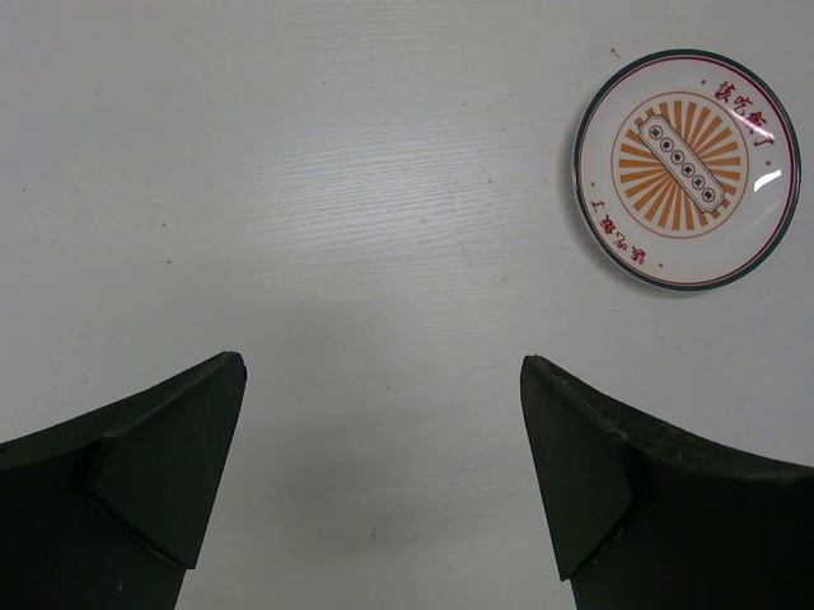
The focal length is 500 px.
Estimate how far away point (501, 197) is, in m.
0.371
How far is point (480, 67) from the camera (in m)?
0.368
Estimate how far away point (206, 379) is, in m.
0.123
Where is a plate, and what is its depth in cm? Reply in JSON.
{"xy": [688, 151], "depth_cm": 37.9}
